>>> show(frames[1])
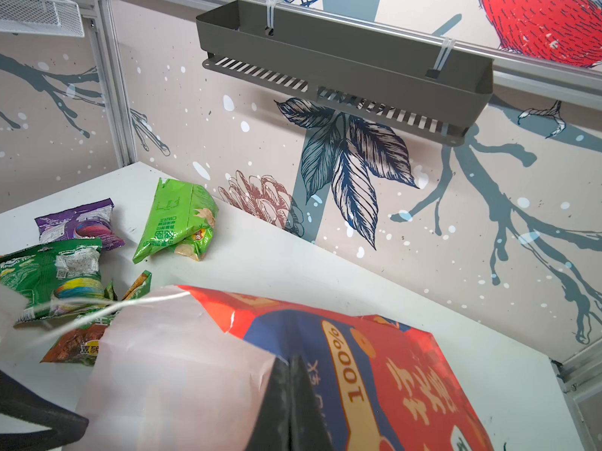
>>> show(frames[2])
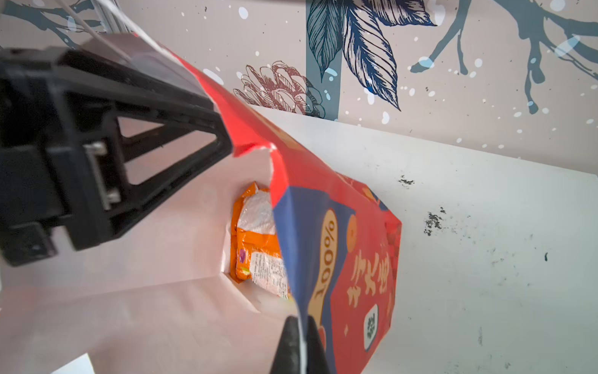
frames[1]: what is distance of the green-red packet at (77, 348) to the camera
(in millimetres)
That's 323 mm.
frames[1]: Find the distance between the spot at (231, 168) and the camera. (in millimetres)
That's 661 mm.
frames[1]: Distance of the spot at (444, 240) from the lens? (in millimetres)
It's roughly 532 mm from the lens.
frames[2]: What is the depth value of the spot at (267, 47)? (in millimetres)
601 mm or so.
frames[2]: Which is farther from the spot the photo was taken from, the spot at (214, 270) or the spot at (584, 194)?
I'd go with the spot at (584, 194).
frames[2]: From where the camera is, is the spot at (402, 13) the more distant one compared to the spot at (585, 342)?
Yes
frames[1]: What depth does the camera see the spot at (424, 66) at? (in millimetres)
Around 371 mm.
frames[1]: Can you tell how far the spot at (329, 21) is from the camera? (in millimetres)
Roughly 385 mm.
